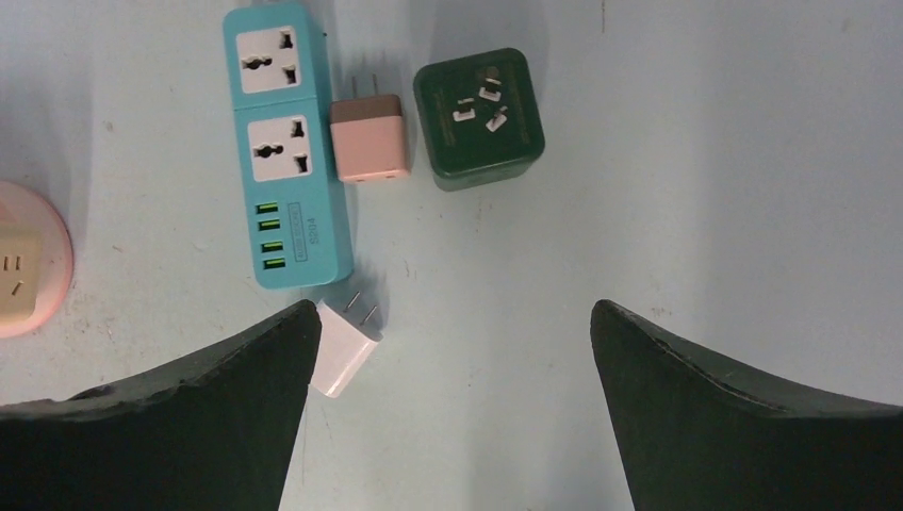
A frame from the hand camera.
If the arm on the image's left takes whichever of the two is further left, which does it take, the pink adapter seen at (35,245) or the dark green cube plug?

The pink adapter.

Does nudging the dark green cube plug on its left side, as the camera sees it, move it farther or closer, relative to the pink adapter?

Farther.

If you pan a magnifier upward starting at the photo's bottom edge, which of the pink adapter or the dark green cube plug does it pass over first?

The pink adapter.

